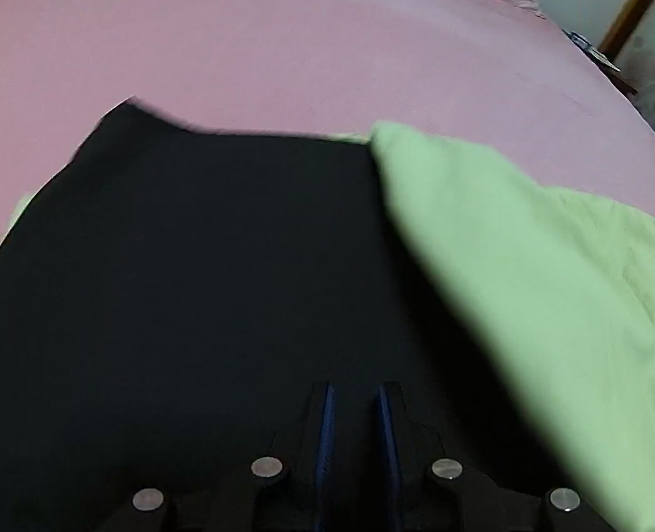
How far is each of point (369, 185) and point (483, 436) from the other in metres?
0.124

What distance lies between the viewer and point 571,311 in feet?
0.415

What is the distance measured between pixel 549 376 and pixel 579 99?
62.4cm

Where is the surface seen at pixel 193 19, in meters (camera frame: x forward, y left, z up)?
(0.331, 0.144, 0.263)

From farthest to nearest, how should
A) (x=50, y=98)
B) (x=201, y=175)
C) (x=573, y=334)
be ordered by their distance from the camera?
(x=50, y=98)
(x=201, y=175)
(x=573, y=334)

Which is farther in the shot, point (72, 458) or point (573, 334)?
point (573, 334)

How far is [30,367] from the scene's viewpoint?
99 millimetres

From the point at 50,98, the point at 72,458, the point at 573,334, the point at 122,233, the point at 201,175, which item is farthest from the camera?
the point at 50,98

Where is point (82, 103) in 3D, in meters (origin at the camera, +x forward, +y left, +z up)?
(0.219, 0.177, 0.120)

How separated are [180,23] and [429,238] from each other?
355mm

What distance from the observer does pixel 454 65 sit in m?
0.401

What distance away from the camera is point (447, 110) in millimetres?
315

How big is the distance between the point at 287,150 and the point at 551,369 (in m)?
0.156

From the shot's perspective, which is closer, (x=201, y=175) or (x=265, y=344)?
(x=265, y=344)

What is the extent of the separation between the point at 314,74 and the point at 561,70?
61.4 centimetres

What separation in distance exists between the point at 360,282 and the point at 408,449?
7.8 centimetres

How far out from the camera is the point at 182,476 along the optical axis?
0.094 meters

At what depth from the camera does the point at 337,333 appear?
0.133 m

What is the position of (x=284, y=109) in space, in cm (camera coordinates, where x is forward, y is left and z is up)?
(25.3, 3.0, 10.9)

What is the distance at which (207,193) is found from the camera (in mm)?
163

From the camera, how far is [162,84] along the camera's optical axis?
24.6 cm

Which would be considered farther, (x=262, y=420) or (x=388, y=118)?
(x=388, y=118)

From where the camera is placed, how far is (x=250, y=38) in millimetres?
319
